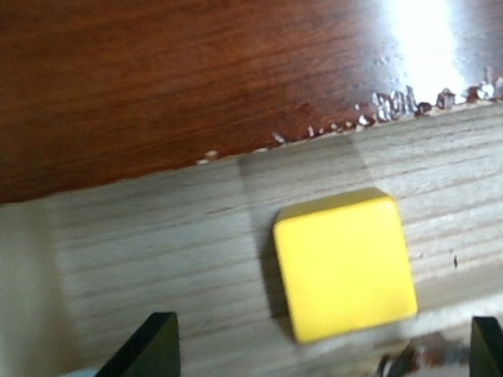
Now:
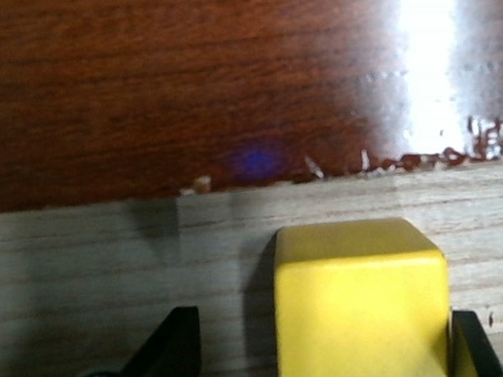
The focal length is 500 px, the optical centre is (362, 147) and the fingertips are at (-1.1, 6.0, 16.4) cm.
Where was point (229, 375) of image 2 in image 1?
[255, 322]
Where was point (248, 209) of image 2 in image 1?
[255, 194]
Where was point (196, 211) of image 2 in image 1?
[216, 200]
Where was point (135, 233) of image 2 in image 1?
[174, 222]
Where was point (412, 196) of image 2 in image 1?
[379, 170]
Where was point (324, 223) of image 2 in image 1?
[313, 199]
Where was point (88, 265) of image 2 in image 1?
[140, 250]
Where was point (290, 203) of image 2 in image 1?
[285, 187]
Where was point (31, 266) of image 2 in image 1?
[100, 254]
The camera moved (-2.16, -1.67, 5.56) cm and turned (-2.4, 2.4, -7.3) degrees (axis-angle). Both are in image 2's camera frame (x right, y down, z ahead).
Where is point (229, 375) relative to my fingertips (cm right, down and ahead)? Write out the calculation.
Match in image 1: (255, 322)
Lens distortion: small
Without the rotation = (255, 322) rotated by (2.4, -2.4, 7.3) degrees = (214, 284)
Parallax in y = 284 − 375 = -91 px
Pixels from centre = 284 − 147 = 137 px
Depth = (focal length × move down − pixels from centre × move ahead) ÷ parallax = (500 × (-1.67) − 137 × 5.56) ÷ (-91) = (-835 − 761.72) ÷ (-91) = -1596.72 ÷ (-91) = 17.5 cm
Right of the camera = (x − centre x) × depth ÷ focal length = (229 − 362) × 17.5 ÷ 500 = -4.7 cm
Down from the camera = (y − centre y) × depth ÷ focal length = (375 − 147) × 17.5 ÷ 500 = 8.0 cm
Offset = (right, down, depth) − fingertips = (-4.7, 8.0, 17.5) − (-1.1, 6.0, 16.4) = (-3.6, 2.0, 1.1) cm
Between the fingers? no
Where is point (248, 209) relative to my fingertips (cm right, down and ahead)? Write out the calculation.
Match in image 1: (255, 194)
Lens distortion: small
Without the rotation = (255, 194) rotated by (2.4, -2.4, 7.3) degrees = (229, 158)
Parallax in y = 158 − 209 = -51 px
Pixels from centre = 158 − 147 = 11 px
Depth = (focal length × move down − pixels from centre × move ahead) ÷ parallax = (500 × (-1.67) − 11 × 5.56) ÷ (-51) = (-835 − 61.16) ÷ (-51) = -896.16 ÷ (-51) = 17.6 cm
Right of the camera = (x − centre x) × depth ÷ focal length = (248 − 362) × 17.6 ÷ 500 = -4.0 cm
Down from the camera = (y − centre y) × depth ÷ focal length = (209 − 147) × 17.6 ÷ 500 = 2.2 cm
Offset = (right, down, depth) − fingertips = (-4.0, 2.2, 17.6) − (-1.1, 6.0, 16.4) = (-2.9, -3.8, 1.2) cm
Between the fingers? no
